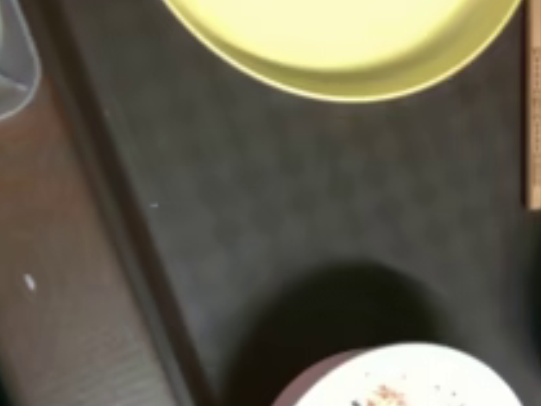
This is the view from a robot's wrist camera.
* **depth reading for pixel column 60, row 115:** 12.7 inches
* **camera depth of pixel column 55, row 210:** 12.8 inches
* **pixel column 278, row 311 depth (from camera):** 13.8 inches
